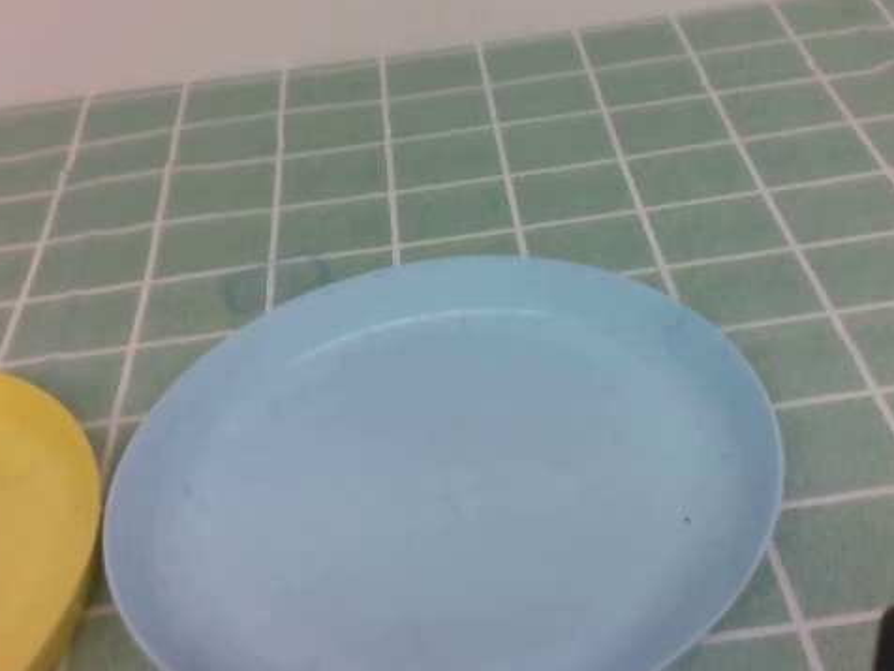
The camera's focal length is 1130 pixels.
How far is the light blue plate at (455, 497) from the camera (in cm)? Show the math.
Real span ≈ 18.9 cm
Edges: (108, 566), (778, 442)
Span in the image = √((778 − 108)² + (566 − 442)²) = 681 px
Distance from the camera = focal length × real span / span in the image = 1130 × 18.9 / 681 = 31.4 cm
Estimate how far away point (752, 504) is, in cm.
31.4
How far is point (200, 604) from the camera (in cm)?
31.1
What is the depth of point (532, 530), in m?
0.323
